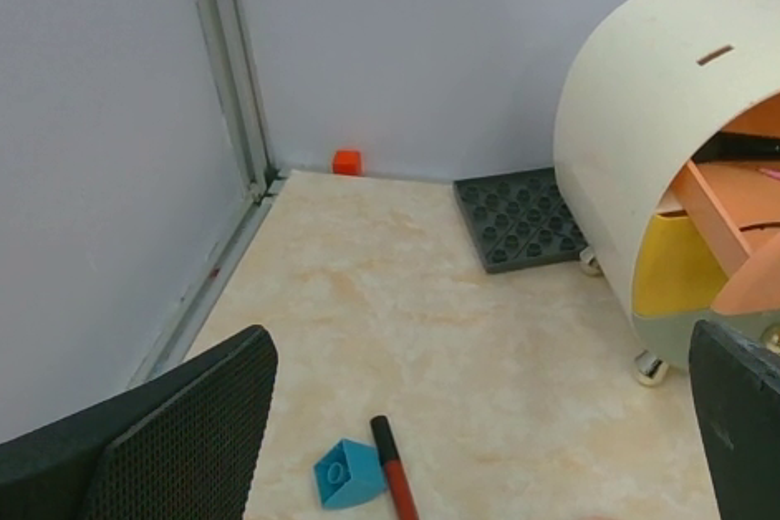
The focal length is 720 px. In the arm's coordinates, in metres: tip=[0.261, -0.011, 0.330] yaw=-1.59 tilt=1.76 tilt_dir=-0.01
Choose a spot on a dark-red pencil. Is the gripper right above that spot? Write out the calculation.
Dark-red pencil: pixel (390, 459)
Where the gripper would land: below the picture
Error right in the picture ≈ -0.056 m
Error up in the picture ≈ 0.177 m
Picture right, in the arm's axes = (cos(yaw), sin(yaw)) = (cos(-1.59), sin(-1.59)) = (-0.019, -1.000)
Picture up, in the arm's axes = (-sin(yaw), cos(yaw)) = (1.000, -0.019)
Move = error right · picture right + error up · picture up = -0.056 · (-0.019, -1.000) + 0.177 · (1.000, -0.019) = (0.178, 0.053) m
Target = tip + move = (0.261, -0.011) + (0.178, 0.053) = (0.439, 0.042) m
Length of the move = √(0.178² + 0.053²) = 0.186 m
Lined up (within 0.02 m)? 0.186 ≥ 0.02, so no
